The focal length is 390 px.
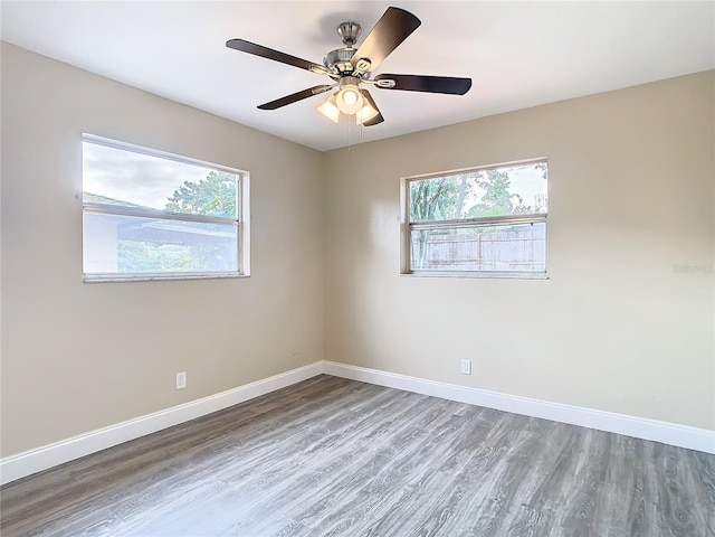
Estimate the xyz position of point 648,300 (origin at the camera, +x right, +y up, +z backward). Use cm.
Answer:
(208, -23, -279)

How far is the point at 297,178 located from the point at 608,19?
2.93 m

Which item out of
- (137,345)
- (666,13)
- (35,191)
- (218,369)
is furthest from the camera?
(218,369)

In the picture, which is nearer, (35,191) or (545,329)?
(35,191)

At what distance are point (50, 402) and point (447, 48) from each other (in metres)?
3.24

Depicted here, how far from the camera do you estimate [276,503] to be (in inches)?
81.1

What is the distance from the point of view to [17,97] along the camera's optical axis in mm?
2287

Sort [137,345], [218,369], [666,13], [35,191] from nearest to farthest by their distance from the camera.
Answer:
[666,13]
[35,191]
[137,345]
[218,369]

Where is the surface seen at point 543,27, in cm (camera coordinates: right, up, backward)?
(101, 130, -211)

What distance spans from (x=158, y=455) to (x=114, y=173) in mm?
1958

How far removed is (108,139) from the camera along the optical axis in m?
2.69

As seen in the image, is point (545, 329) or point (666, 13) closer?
point (666, 13)

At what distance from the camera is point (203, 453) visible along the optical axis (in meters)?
2.60

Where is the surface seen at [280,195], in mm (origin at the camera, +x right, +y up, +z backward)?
(-785, 750, -3994)

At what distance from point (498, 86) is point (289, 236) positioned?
7.79 ft

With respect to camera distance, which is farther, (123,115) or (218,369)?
(218,369)

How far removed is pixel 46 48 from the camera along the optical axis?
2316 mm

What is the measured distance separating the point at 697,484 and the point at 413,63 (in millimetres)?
3013

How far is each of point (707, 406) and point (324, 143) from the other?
388cm

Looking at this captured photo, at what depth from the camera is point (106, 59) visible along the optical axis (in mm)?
2439

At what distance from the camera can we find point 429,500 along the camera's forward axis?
6.89 feet

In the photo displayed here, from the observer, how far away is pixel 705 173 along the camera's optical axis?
259cm

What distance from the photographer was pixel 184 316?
315cm
